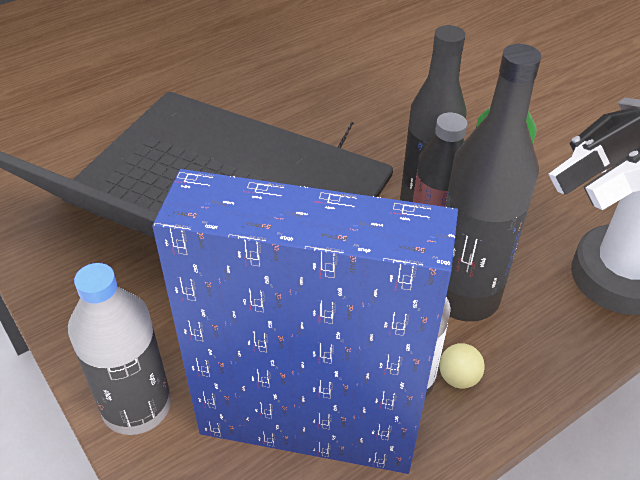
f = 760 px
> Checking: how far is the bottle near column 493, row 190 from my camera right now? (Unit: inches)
About 25.8 inches
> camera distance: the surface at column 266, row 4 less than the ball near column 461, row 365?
No
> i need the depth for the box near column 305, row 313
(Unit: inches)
About 20.9 inches
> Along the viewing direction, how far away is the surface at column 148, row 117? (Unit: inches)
About 39.3 inches
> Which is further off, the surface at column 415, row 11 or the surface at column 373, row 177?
The surface at column 415, row 11
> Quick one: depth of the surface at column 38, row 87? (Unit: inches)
About 41.8 inches
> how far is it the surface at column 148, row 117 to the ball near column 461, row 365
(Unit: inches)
About 21.3 inches
